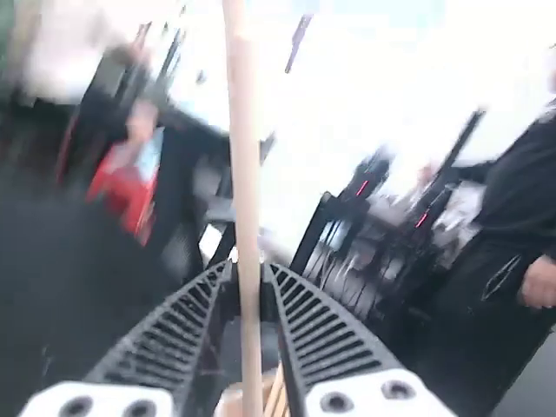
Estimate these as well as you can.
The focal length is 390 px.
Point (174, 30) is it farther from camera than point (342, 82)?
[a] Yes
[b] No
Answer:
[b] No
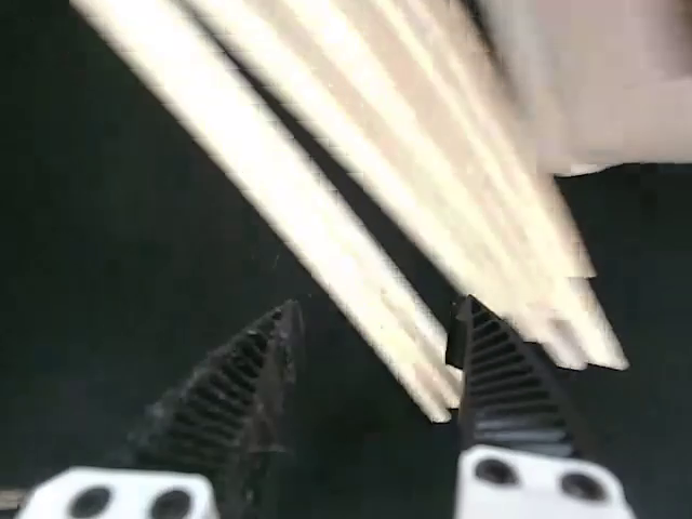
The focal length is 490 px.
Point (220, 321) is it farther from camera than point (597, 408)?
[a] No
[b] Yes
Answer:
[a] No
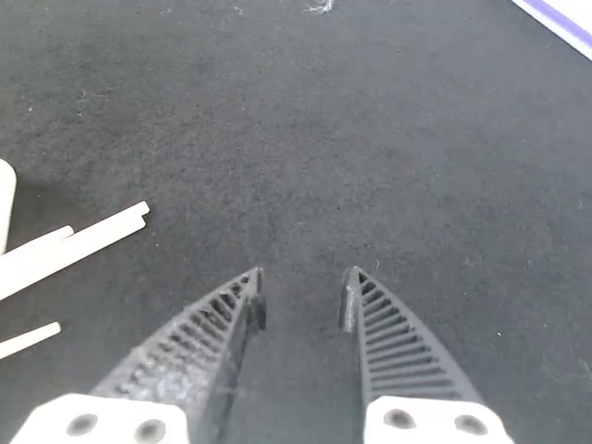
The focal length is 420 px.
Point (582, 423) is it farther from camera than point (459, 65)?
[a] No
[b] Yes
Answer:
[a] No
